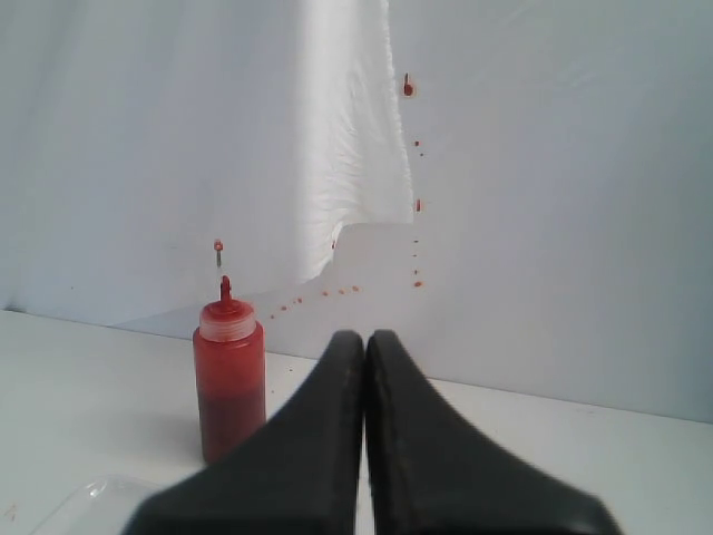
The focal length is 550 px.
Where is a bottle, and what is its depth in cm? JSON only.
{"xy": [228, 385], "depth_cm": 54.7}
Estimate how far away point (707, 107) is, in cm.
54.2
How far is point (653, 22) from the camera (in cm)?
52.5
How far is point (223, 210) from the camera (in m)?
0.715
